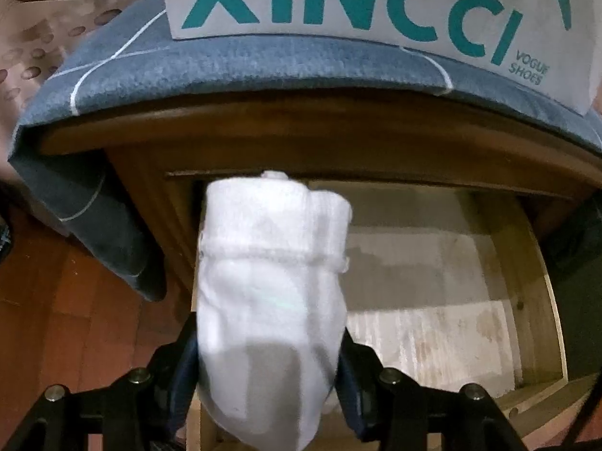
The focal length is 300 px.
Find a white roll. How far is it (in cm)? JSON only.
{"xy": [269, 306], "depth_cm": 8.5}
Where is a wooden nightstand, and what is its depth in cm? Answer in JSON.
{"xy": [317, 133], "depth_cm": 10.6}
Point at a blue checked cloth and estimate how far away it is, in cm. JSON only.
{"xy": [220, 67], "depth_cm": 7.8}
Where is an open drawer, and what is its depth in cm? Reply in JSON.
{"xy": [437, 292], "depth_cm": 28.0}
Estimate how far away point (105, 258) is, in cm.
23.1
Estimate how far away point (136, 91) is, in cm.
7.9
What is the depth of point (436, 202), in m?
0.336
